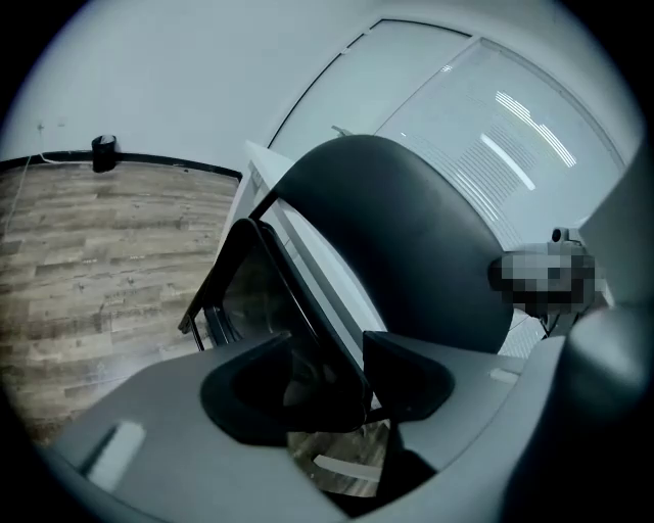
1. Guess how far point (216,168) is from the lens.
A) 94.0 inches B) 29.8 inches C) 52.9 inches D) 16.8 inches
C) 52.9 inches
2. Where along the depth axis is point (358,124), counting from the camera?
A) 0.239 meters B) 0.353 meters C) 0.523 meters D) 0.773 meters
D) 0.773 meters
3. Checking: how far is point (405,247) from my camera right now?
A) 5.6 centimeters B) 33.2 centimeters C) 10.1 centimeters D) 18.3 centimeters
D) 18.3 centimeters
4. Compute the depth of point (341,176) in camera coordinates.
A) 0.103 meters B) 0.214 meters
B) 0.214 meters
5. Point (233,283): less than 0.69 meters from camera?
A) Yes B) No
A) Yes
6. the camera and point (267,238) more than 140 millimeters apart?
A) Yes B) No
A) Yes
